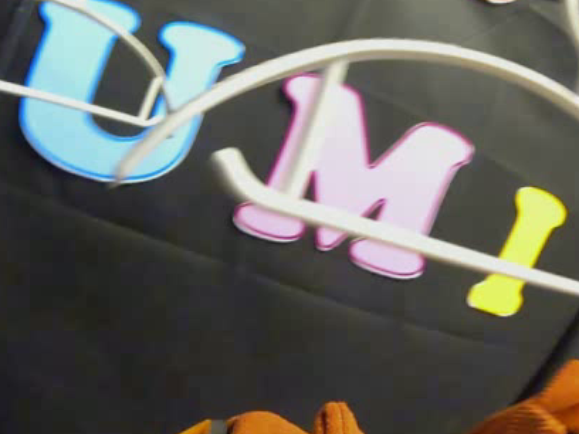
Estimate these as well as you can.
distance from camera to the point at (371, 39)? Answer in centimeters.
72.1 cm
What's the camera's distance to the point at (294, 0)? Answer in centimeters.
67.7 cm
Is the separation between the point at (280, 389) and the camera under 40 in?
yes
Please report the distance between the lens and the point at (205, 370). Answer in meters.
0.731 m
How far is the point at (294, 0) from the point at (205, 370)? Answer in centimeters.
72.8 cm
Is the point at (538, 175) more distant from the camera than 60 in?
no
